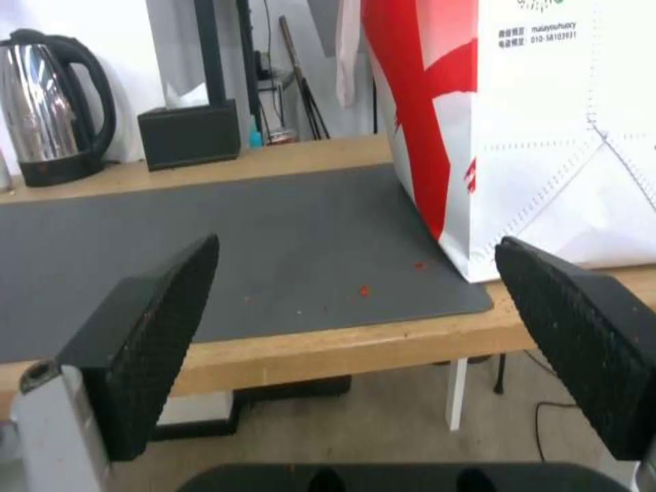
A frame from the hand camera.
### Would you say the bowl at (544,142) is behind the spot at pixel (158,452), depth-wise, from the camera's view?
I can't find the bowl in this picture.

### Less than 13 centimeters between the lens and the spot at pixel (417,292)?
No

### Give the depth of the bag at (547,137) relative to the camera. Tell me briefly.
Close to 26.5 centimeters.

